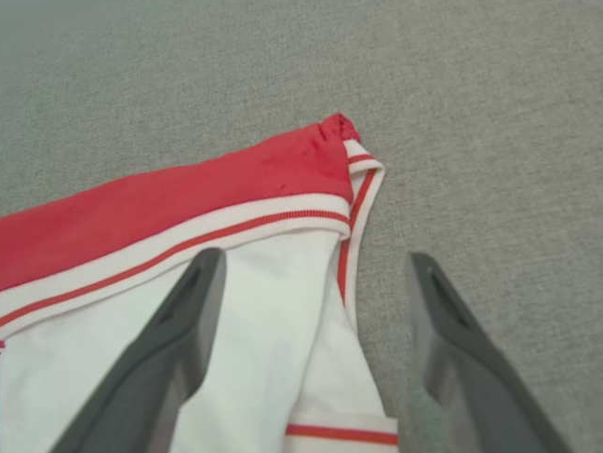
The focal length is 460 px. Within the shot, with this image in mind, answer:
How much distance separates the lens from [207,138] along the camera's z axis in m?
0.235

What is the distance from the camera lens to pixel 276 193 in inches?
7.41

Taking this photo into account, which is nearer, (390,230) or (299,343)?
(299,343)

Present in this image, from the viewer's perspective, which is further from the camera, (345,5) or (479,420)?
(345,5)

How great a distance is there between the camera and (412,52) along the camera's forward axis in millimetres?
227

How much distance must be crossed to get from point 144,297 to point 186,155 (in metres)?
0.081

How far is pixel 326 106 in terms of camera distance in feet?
0.737

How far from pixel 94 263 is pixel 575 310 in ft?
0.624

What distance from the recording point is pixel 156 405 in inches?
2.73

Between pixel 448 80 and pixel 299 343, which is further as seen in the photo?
pixel 448 80

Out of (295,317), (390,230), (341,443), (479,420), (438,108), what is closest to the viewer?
(479,420)

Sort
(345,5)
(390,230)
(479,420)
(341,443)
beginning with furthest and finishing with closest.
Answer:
(345,5), (390,230), (341,443), (479,420)

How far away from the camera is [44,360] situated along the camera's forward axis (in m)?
0.184

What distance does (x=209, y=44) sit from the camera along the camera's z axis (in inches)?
10.95

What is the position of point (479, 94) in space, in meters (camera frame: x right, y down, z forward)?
(0.081, -0.060, 0.204)

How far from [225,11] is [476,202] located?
20.9cm

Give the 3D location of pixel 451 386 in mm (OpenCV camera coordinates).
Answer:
(26, 28, 78)

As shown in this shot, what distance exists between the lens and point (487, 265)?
0.168m

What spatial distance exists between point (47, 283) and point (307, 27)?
189 mm

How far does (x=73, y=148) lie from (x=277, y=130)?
12.3 centimetres

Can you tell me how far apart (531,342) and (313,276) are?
8.0 cm

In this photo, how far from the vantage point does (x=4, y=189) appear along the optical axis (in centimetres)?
26.2

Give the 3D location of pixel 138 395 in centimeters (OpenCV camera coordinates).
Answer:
(-2.5, 2.6, 6.9)
